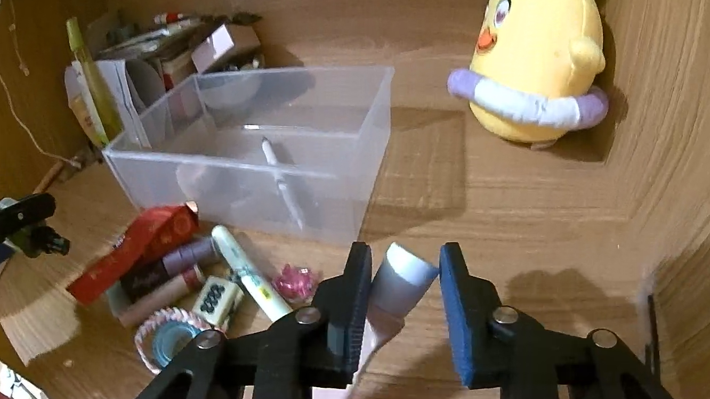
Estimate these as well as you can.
Jaw opening for the white cap, in cm? 1.8 cm.
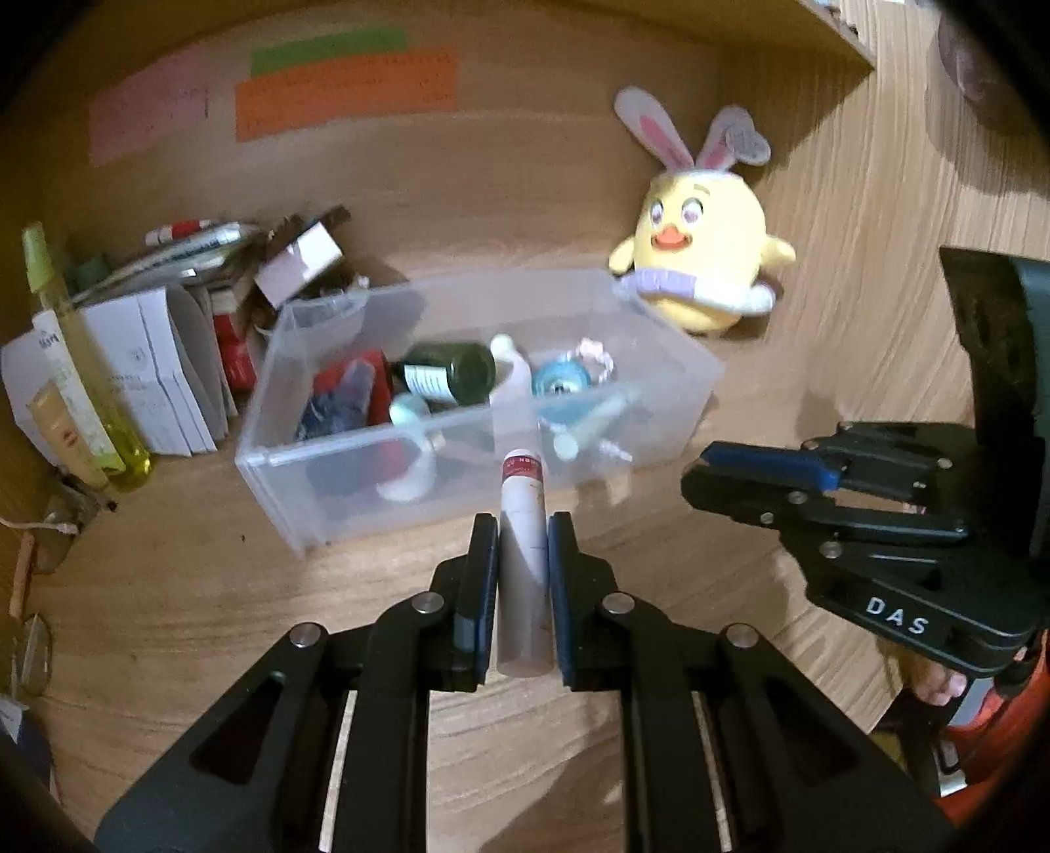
Jaw opening for the dark green round bottle, in cm? 4.0 cm.
